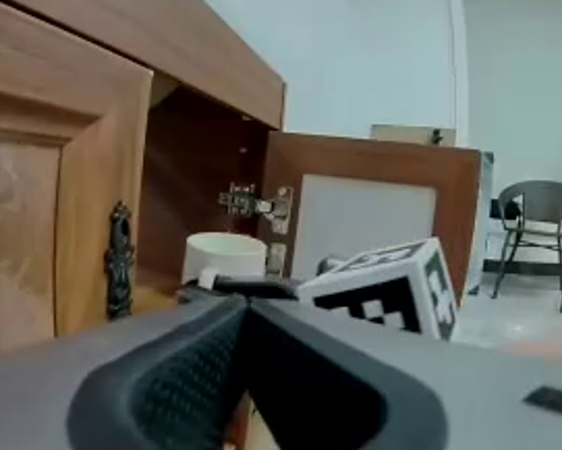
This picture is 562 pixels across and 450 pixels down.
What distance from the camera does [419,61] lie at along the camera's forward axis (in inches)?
79.83

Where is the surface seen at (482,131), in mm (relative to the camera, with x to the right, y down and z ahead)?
(1517, -626, 2090)

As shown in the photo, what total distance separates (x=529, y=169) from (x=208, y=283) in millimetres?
2670

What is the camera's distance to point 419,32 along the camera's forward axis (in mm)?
1989

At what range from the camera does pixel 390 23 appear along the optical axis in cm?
203.0

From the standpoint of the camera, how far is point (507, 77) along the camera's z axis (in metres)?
1.979

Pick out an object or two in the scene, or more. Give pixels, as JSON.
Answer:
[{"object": "mug", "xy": [220, 254]}]

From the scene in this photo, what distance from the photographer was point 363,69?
2.142m

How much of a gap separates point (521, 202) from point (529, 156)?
1.457 ft

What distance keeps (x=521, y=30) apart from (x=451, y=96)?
914 mm

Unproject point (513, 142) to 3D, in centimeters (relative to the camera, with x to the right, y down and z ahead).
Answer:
(176.3, -53.6, 205.7)

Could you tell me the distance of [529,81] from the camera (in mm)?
1947

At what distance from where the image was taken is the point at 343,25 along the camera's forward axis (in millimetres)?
2123

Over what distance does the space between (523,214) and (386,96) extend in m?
1.233

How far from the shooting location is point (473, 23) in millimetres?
1954
